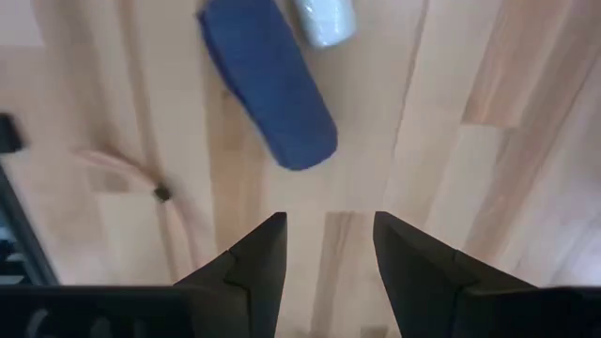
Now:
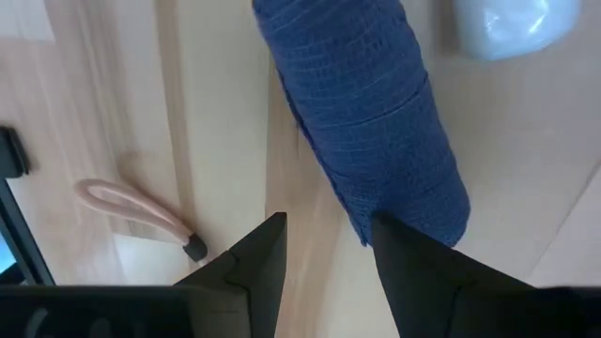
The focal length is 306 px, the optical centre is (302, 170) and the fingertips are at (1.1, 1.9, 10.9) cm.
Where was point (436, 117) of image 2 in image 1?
[315, 85]
